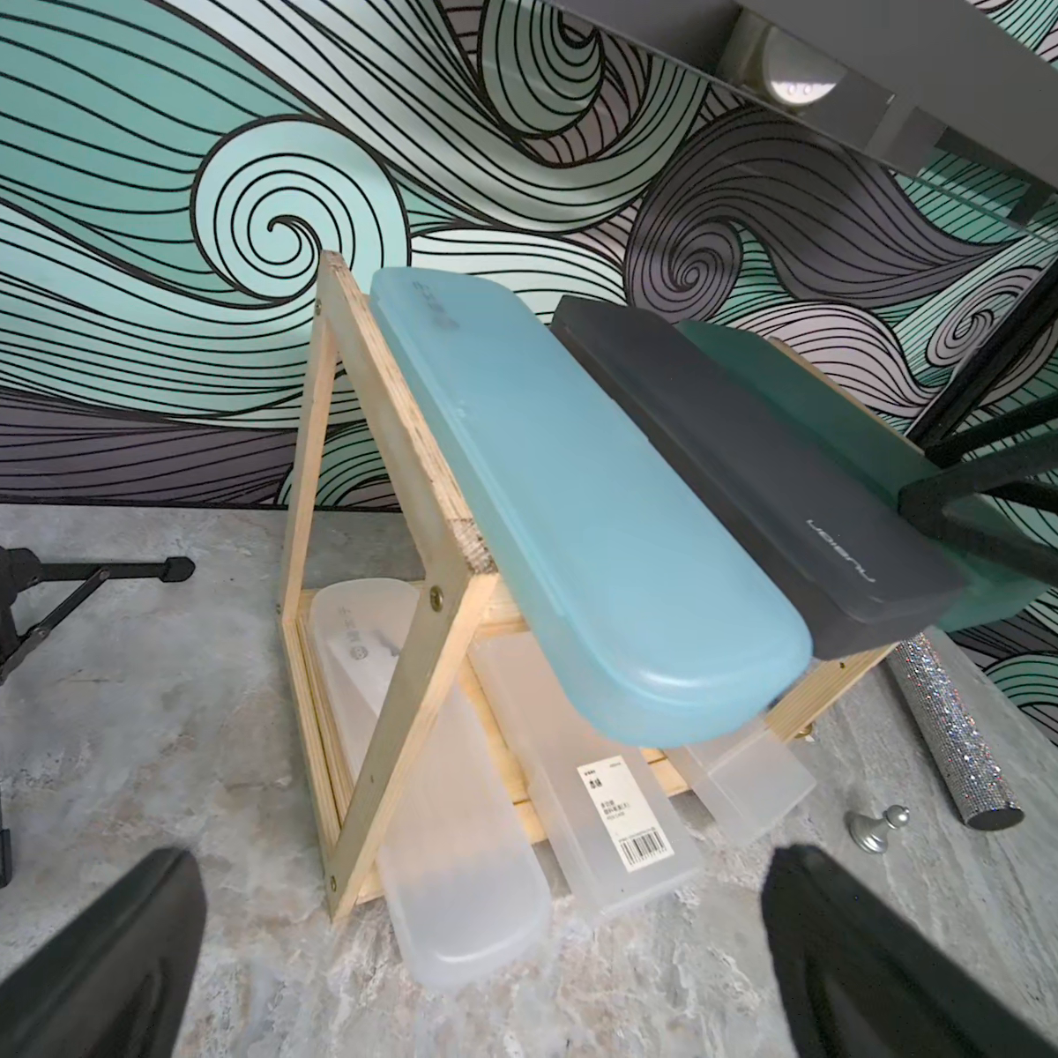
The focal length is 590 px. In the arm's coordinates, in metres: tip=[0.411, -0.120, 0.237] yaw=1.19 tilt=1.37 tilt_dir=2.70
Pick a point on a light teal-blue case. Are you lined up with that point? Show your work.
Light teal-blue case: at (563, 514)
Spot straight below the gripper: below the image
Error right in the image ≈ 0.024 m
Error up in the image ≈ 0.096 m
Image right, in the arm's axes = (cos(yaw), sin(yaw)) = (cos(1.19), sin(1.19)) = (0.372, 0.928)
Image up, in the arm's axes = (-sin(yaw), cos(yaw)) = (-0.928, 0.372)
Move = error right * image right + error up * image up = 0.024 * (0.372, 0.928) + 0.096 * (-0.928, 0.372) = (-0.080, 0.058) m
Goal = tip + move = (0.411, -0.120) + (-0.080, 0.058) = (0.331, -0.062) m
Distance to move = sqrt((-0.080)^2 + 0.058^2) = 0.099 m
Lined up (within 0.02 m)? 0.099 >= 0.02, so no
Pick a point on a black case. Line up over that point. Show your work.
Black case: at (776, 487)
Spot straight below the gripper: below the image
Error right in the image ≈ 0.118 m
Error up in the image ≈ 0.147 m
Image right, in the arm's axes = (cos(yaw), sin(yaw)) = (cos(1.19), sin(1.19)) = (0.372, 0.928)
Image up, in the arm's axes = (-sin(yaw), cos(yaw)) = (-0.928, 0.372)
Move = error right * image right + error up * image up = 0.118 * (0.372, 0.928) + 0.147 * (-0.928, 0.372) = (-0.093, 0.164) m
Goal = tip + move = (0.411, -0.120) + (-0.093, 0.164) = (0.318, 0.044) m
Distance to move = sqrt((-0.093)^2 + 0.164^2) = 0.189 m
Already lined up (within 0.02 m)? 0.189 >= 0.02, so no
